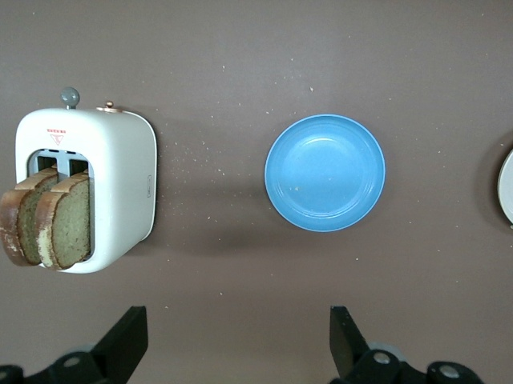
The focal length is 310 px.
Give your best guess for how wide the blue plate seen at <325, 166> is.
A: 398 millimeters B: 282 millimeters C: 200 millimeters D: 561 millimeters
C
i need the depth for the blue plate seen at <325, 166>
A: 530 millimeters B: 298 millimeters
A
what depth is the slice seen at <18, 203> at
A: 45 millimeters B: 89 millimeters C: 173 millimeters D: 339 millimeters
D
